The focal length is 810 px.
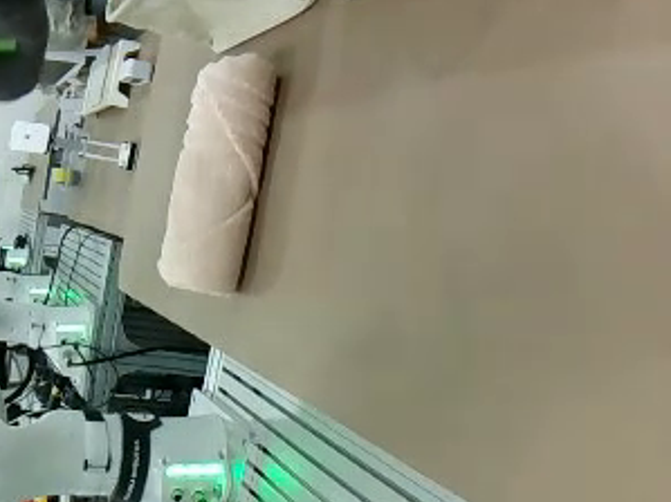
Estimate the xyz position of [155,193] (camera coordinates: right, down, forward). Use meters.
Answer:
(-0.228, -0.076, 1.032)

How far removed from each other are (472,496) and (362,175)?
0.248 metres

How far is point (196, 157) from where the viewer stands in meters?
0.703

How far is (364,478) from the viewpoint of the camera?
0.756 m

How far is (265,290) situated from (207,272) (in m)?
0.062

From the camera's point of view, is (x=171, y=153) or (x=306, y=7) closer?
(x=306, y=7)

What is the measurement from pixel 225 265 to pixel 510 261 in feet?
1.154

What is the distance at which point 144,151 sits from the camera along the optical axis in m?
1.115

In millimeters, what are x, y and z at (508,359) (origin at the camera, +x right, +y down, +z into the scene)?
(87, 53, 400)

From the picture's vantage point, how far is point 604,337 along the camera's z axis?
348mm

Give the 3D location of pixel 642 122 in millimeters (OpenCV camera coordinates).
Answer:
(138, -60, 348)

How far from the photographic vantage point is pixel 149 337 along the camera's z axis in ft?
6.739

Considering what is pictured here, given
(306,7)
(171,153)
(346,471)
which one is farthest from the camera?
(171,153)

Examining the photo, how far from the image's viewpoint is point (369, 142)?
56.4 cm

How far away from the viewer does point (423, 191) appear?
19.57 inches

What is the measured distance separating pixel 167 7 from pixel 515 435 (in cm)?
58.9

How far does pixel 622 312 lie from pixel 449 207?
0.151 metres

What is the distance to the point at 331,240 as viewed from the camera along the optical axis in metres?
0.590

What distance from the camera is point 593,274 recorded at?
0.360 meters

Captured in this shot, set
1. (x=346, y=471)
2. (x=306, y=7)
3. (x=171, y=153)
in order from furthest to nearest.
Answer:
(x=171, y=153)
(x=346, y=471)
(x=306, y=7)

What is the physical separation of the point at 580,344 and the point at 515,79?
0.505 ft
